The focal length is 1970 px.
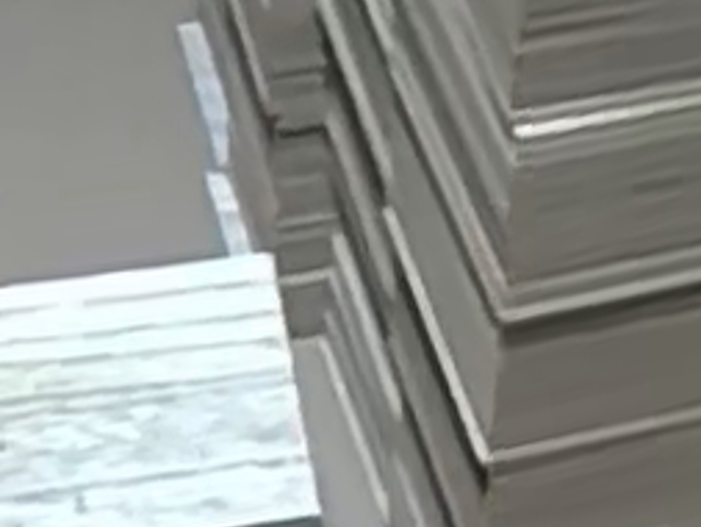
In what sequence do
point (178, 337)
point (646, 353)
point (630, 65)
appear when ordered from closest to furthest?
1. point (630, 65)
2. point (646, 353)
3. point (178, 337)

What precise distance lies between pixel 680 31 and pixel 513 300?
85mm

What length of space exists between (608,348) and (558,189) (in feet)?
0.21

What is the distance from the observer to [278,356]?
0.58 metres

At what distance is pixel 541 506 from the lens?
0.57 m

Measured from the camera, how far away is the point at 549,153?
1.525ft

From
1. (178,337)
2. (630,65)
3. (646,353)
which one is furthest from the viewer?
(178,337)

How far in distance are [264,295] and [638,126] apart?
0.549 ft

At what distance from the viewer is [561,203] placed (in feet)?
1.57

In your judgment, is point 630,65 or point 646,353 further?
point 646,353

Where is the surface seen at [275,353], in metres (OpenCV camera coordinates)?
(-0.022, 0.027, 0.585)

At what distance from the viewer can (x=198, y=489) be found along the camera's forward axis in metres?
0.56

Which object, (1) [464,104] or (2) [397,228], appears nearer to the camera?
(1) [464,104]

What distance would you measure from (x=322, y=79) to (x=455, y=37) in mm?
213

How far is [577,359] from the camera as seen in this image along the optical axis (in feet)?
1.71

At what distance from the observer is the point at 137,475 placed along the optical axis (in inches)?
22.04

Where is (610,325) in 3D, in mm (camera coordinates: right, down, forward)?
(67, 16, 515)

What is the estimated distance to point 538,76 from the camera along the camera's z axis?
448 millimetres

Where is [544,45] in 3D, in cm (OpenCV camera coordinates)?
(4.3, -4.8, 44.1)

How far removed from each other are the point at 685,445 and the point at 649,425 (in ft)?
0.06

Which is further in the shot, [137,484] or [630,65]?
[137,484]

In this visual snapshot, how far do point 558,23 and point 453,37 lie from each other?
6.0cm

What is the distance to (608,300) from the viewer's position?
1.668 feet
